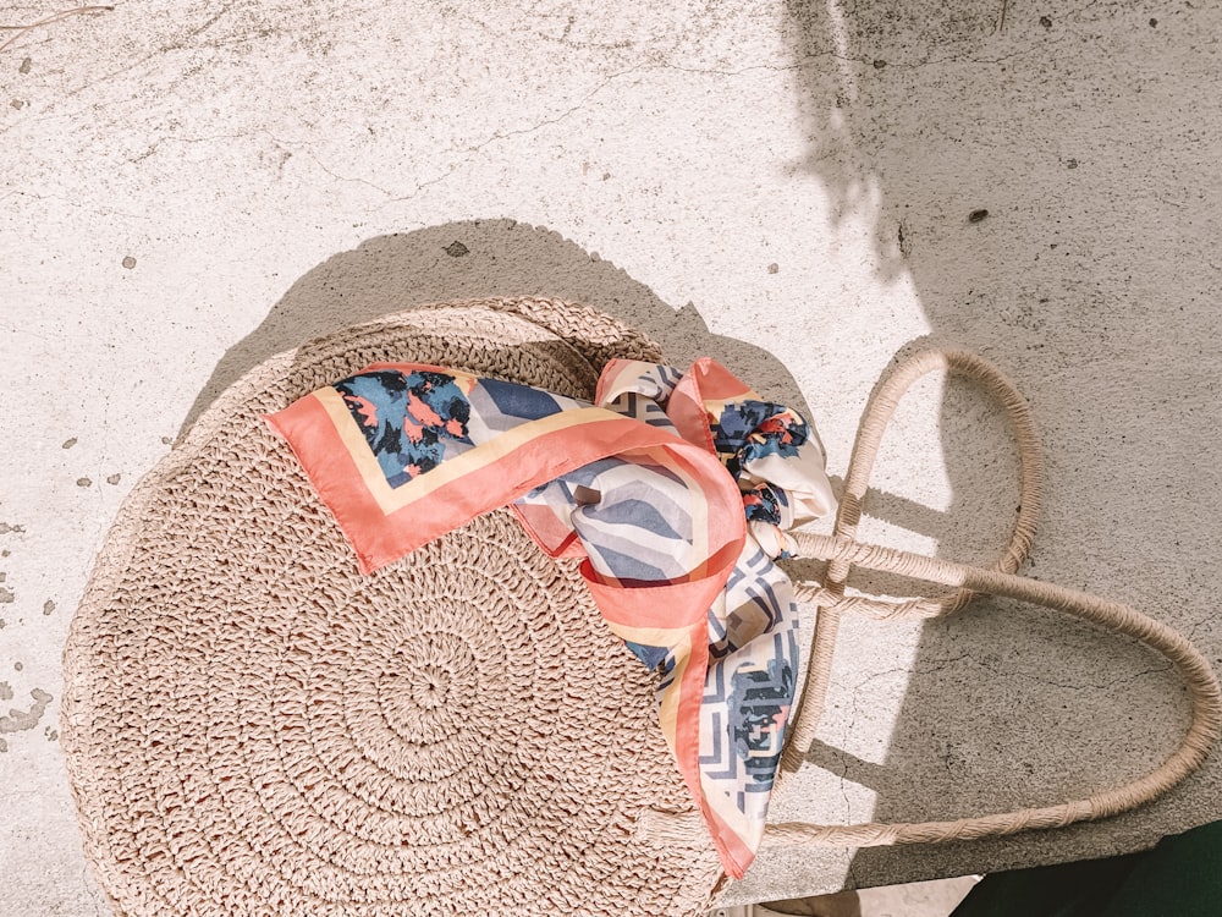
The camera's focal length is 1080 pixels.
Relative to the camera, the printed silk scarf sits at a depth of 60.8cm.
